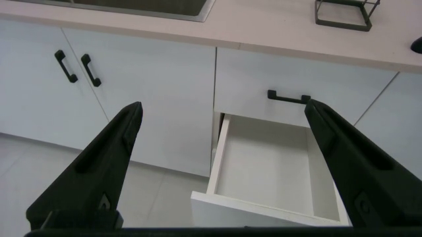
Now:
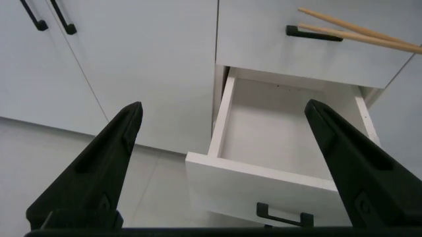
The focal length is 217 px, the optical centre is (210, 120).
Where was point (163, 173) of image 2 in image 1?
[169, 189]
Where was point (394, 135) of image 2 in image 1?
hidden
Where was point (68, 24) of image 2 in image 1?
[95, 78]
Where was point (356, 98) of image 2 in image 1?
hidden
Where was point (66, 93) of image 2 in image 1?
[87, 124]
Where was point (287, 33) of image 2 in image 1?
[268, 96]
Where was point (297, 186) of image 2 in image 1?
[271, 218]
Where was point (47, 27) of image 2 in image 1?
[77, 79]
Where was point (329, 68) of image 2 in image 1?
[302, 118]
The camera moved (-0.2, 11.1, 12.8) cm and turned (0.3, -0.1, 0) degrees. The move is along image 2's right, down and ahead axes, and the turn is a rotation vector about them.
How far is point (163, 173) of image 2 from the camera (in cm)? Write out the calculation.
Same point in image 1: (169, 189)
Lens distortion: small
Without the rotation = (169, 189) rotated by (-0.3, 0.1, 0) degrees = (169, 190)
Disparity in y = 190 - 173 = 17 px
Pixels from centre = 190 - 120 = 70 px
Depth = (focal length * move down - pixels from centre * move ahead) / disparity = (217 * 11.1 - 70 * 12.8) / 17 = (2408.7 - 896) / 17 = 1512.7 / 17 = 89.0 cm
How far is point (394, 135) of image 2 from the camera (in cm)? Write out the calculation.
Same point in image 1: hidden, so can't triangulate
Depth ~ 55.2 cm
